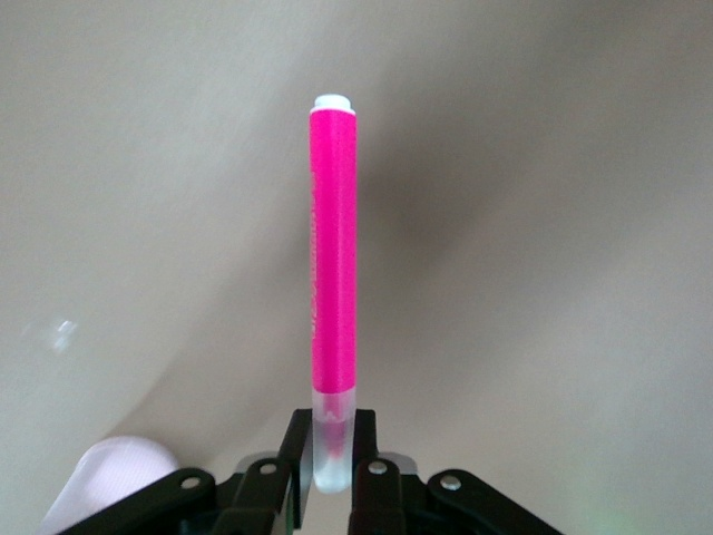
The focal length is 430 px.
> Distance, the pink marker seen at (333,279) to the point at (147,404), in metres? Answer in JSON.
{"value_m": 0.280}
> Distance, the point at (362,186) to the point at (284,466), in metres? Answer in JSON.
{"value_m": 0.205}
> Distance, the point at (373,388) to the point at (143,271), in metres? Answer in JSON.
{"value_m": 0.196}
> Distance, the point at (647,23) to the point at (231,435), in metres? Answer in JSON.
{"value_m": 0.420}
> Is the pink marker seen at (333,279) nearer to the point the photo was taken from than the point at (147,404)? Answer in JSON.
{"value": true}
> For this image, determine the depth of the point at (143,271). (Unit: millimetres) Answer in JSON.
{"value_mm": 297}
